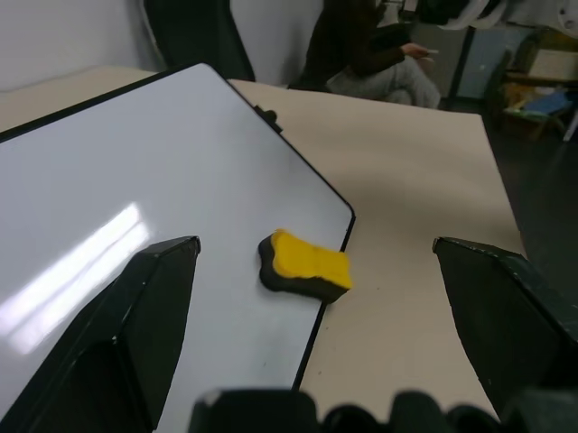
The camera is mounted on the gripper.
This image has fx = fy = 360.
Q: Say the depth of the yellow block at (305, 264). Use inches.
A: 9.0 inches
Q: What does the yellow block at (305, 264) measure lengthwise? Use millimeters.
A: 69 millimeters
